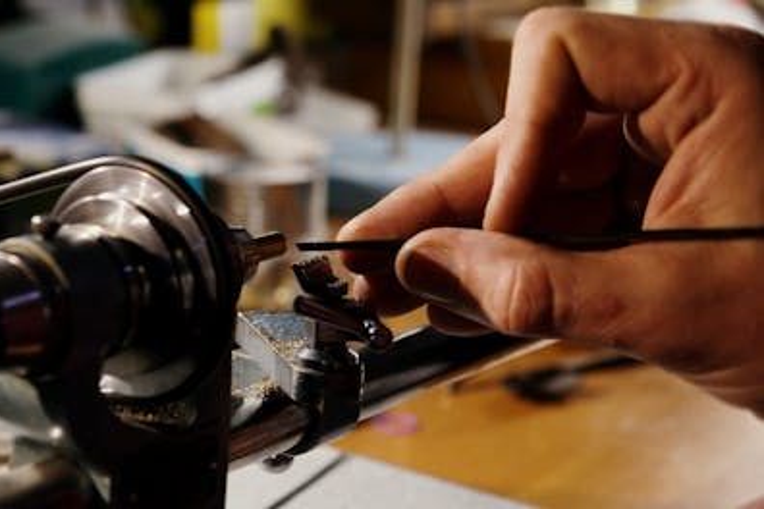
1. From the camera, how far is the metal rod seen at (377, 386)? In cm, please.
52.4 centimeters
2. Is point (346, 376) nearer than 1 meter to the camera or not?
Yes
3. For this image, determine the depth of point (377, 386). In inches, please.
20.6 inches
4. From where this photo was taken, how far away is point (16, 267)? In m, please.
0.423 meters
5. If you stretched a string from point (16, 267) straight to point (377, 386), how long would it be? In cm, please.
13.7 centimeters
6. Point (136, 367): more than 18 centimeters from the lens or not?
Yes
